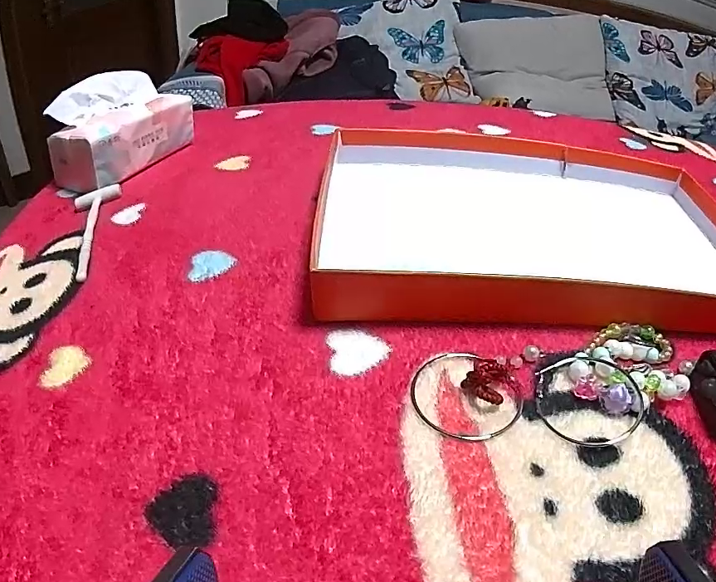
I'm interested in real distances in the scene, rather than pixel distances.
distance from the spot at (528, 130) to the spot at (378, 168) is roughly 20.5 cm
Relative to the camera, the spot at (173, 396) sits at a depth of 22.1 cm.
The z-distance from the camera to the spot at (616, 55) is 163.4 cm.
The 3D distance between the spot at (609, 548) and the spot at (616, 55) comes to 200.0 cm.
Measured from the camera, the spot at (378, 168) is 39.2 cm away.
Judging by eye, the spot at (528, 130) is 49.9 cm from the camera.
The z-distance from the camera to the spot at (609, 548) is 15.3 cm.
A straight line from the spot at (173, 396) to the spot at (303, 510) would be 8.6 cm long.
